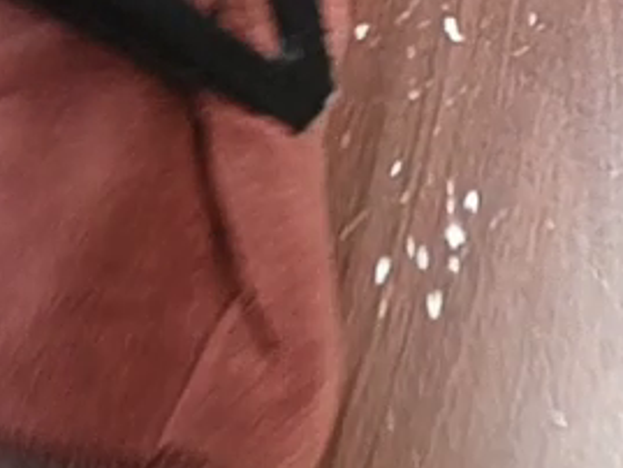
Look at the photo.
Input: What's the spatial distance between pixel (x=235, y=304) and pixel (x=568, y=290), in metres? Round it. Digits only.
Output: 0.07
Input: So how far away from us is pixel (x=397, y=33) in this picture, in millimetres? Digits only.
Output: 175
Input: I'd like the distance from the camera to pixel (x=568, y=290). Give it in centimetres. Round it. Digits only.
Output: 16
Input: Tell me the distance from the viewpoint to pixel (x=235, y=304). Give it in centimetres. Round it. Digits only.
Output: 17
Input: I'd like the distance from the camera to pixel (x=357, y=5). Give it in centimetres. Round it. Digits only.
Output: 18
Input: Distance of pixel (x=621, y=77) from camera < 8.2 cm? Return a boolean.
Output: False
